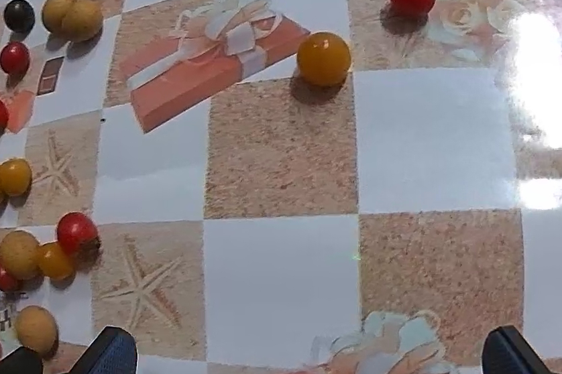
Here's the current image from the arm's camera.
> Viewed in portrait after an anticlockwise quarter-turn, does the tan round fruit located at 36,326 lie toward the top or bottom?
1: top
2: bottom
2
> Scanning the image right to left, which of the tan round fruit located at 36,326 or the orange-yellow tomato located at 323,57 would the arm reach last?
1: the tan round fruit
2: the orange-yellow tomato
1
